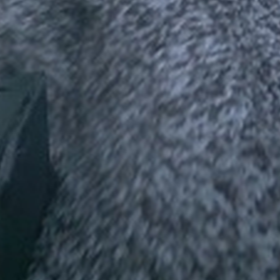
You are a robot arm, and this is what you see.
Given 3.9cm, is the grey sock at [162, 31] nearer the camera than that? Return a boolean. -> False
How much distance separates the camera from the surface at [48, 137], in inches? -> 3.7in
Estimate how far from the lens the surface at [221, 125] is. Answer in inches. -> 3.5in
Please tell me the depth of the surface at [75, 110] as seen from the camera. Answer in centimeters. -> 9.3cm
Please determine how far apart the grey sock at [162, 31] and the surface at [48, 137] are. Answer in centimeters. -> 2.7cm
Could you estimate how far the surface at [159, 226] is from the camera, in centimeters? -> 8.5cm
